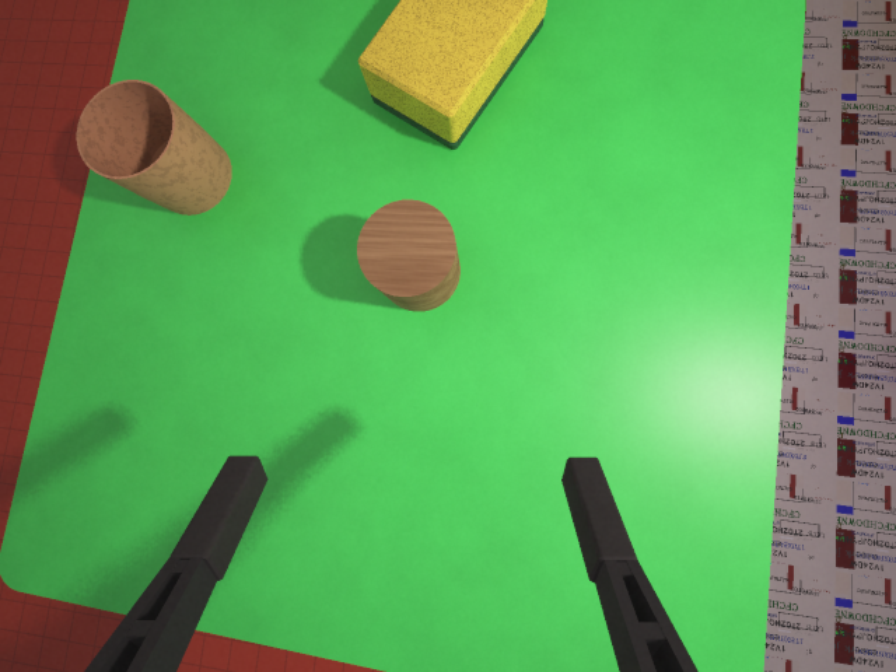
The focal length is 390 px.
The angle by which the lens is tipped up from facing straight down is 7°.
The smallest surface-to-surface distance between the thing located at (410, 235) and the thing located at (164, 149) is 10 cm.
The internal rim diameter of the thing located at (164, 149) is 5 cm.
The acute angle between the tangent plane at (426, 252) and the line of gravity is 90°.
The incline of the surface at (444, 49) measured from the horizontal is 0°.
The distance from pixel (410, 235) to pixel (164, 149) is 18 cm.
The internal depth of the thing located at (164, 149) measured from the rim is 4 cm.
